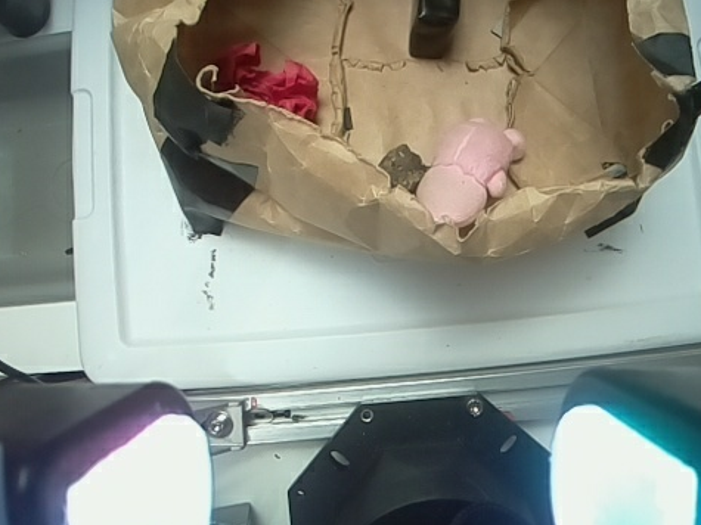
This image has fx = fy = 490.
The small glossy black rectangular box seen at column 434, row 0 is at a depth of 0.254 m.
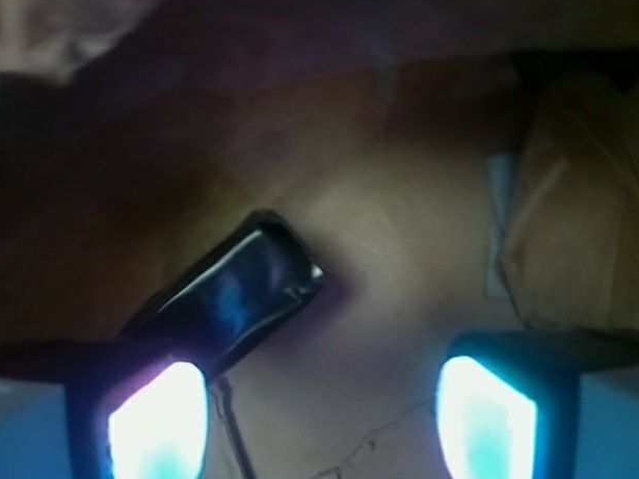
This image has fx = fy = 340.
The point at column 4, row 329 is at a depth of 0.085 m.
